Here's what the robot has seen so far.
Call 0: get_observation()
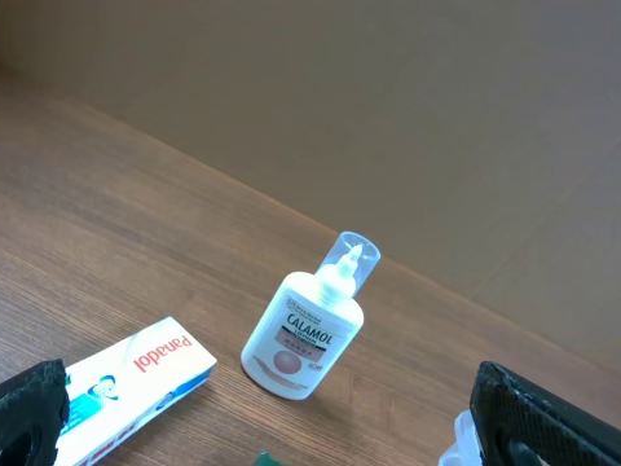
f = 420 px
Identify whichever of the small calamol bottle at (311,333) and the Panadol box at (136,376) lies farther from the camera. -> The small calamol bottle
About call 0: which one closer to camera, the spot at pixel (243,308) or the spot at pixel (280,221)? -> The spot at pixel (243,308)
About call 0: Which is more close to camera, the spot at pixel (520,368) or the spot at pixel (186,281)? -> The spot at pixel (186,281)
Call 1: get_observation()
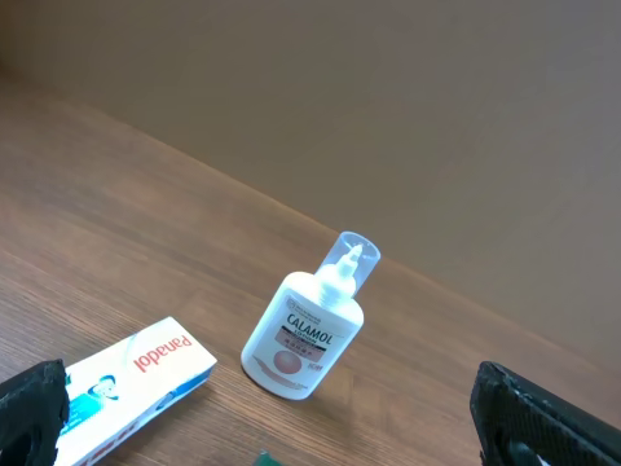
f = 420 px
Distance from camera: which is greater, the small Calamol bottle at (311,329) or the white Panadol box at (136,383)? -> The small Calamol bottle
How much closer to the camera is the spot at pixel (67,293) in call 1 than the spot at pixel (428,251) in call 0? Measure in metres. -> 0.332 m
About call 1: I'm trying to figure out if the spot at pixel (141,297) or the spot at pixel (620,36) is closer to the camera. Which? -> The spot at pixel (141,297)
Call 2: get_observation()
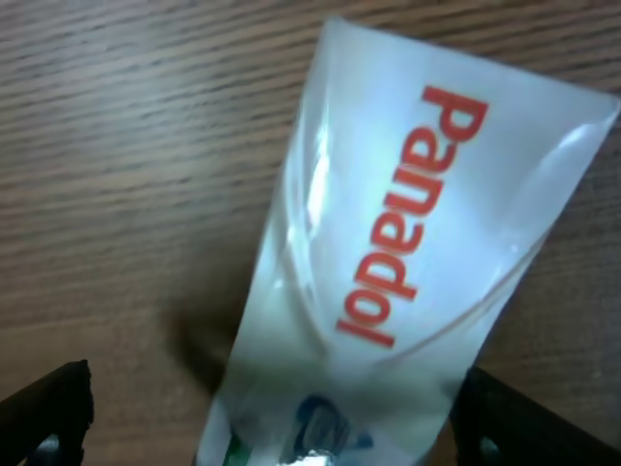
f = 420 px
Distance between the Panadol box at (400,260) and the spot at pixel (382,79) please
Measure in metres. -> 0.033 m
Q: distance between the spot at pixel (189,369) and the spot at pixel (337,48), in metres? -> 0.100 m
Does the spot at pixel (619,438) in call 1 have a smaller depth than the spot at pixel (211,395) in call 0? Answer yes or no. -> Yes
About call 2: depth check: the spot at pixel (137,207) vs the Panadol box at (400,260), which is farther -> The spot at pixel (137,207)
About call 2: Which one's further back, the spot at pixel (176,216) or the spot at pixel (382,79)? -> The spot at pixel (176,216)
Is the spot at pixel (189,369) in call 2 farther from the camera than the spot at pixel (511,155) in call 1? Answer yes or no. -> No
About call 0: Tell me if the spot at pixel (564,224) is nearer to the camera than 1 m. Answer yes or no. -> Yes
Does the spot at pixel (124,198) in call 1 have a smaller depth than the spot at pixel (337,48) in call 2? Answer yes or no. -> No
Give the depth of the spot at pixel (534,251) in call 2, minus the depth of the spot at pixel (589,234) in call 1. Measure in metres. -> -0.512 m
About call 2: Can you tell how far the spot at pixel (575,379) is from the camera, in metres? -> 0.118 m
